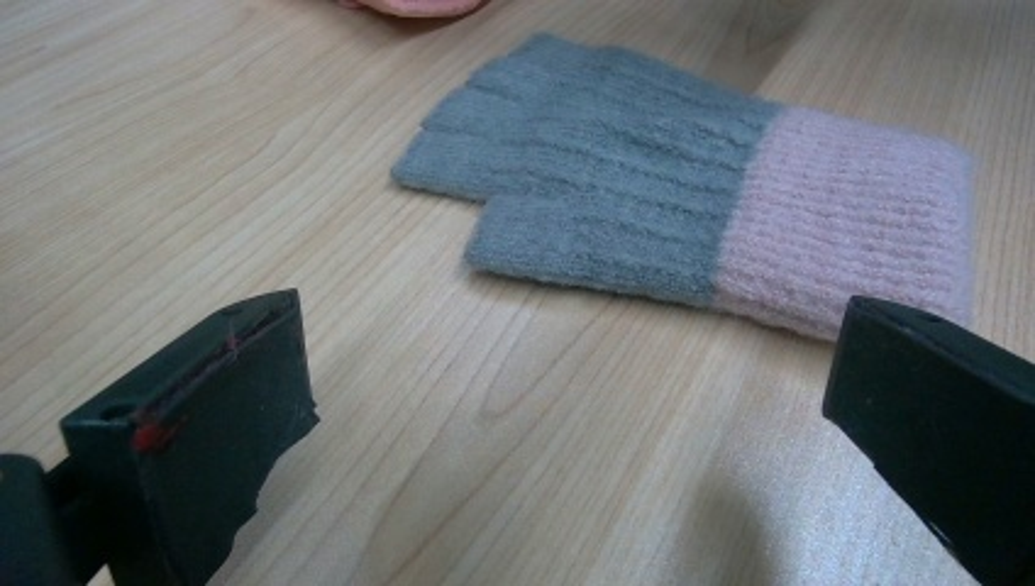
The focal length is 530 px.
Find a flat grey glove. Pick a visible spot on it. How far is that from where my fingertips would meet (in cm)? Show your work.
Where the fingertips would meet: at (562, 328), depth: about 11.4 cm
Flat grey glove: at (635, 208), depth: about 14.6 cm
Forward = object depth - fingertip depth = 14.6 - 11.4 = 3.2 cm
Right of the fingertips: about 2.3 cm
Down from the fingertips: about -3.1 cm
Total distance = sqrt(forward^2 + right^2 + down^2) = sqrt(3.2^2 + 2.3^2 + (-3.1)^2) = 5.0 cm
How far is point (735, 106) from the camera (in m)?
0.172
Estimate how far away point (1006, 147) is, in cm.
17.2
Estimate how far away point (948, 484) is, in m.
0.067
